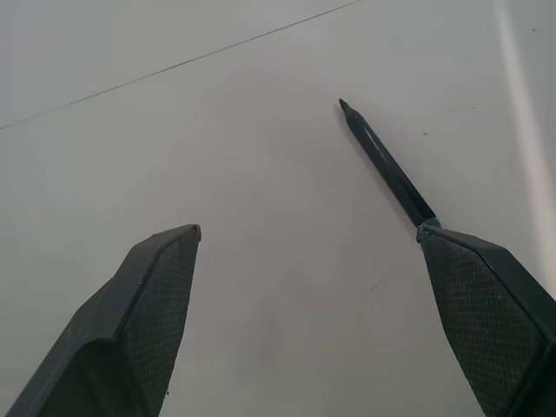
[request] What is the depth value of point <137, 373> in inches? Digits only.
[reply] 2.4
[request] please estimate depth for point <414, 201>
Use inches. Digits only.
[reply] 7.2
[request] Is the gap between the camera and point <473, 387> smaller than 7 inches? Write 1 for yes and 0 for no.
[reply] 1
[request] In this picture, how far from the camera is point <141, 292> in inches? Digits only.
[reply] 2.5
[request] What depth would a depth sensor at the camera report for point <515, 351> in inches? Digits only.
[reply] 2.4
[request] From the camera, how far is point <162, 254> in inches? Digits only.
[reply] 2.9
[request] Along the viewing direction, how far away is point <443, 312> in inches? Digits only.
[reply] 3.5
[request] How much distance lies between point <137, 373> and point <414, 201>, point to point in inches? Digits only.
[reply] 6.3
